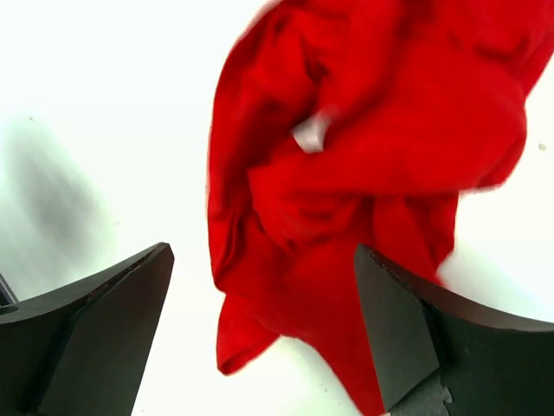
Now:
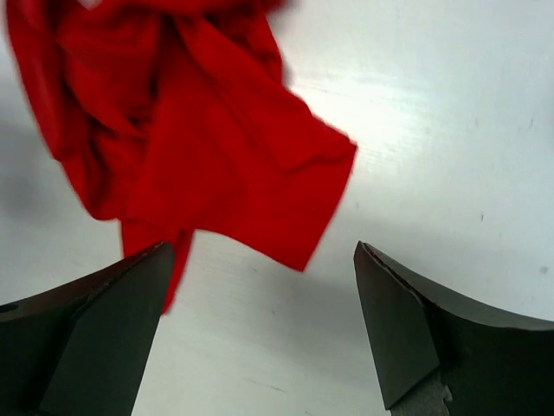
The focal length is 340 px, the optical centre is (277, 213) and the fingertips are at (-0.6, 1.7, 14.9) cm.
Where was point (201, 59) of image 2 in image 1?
[379, 230]
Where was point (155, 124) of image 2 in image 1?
[305, 257]
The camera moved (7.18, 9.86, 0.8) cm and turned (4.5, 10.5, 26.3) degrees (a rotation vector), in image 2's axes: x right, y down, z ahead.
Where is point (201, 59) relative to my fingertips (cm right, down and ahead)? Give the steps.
In image 1: (379, 230)
Lens distortion: small
With the camera's turn undone = (379, 230) rotated by (-4.5, -10.5, -26.3) degrees = (319, 223)
Shift in y = 223 - 59 = 164 px
Pixels from centre = 223 - 213 = 10 px
Depth = (focal length * move down - pixels from centre * move ahead) / shift = (340 * 9.86 - 10 * 0.8) / 164 = (3352.4 - 8) / 164 = 3344.4 / 164 = 20.4 cm
Right of the camera = (x - centre x) * depth / focal length = (201 - 277) * 20.4 / 340 = -4.6 cm
Down from the camera = (y - centre y) * depth / focal length = (59 - 213) * 20.4 / 340 = -9.2 cm
Offset = (right, down, depth) - fingertips = (-4.6, -9.2, 20.4) - (-0.6, 1.7, 14.9) = (-4.0, -10.9, 5.5) cm
Between the fingers? no
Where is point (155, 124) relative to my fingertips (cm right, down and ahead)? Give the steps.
In image 1: (305, 257)
Lens distortion: small
With the camera's turn undone = (305, 257) rotated by (-4.5, -10.5, -26.3) degrees = (268, 280)
Shift in y = 280 - 124 = 156 px
Pixels from centre = 280 - 213 = 67 px
Depth = (focal length * move down - pixels from centre * move ahead) / shift = (340 * 9.86 - 67 * 0.8) / 156 = (3352.4 - 53.6) / 156 = 3298.8 / 156 = 21.1 cm
Right of the camera = (x - centre x) * depth / focal length = (155 - 277) * 21.1 / 340 = -7.6 cm
Down from the camera = (y - centre y) * depth / focal length = (124 - 213) * 21.1 / 340 = -5.5 cm
Offset = (right, down, depth) - fingertips = (-7.6, -5.5, 21.1) - (-0.6, 1.7, 14.9) = (-7.0, -7.2, 6.2) cm
Between the fingers? no
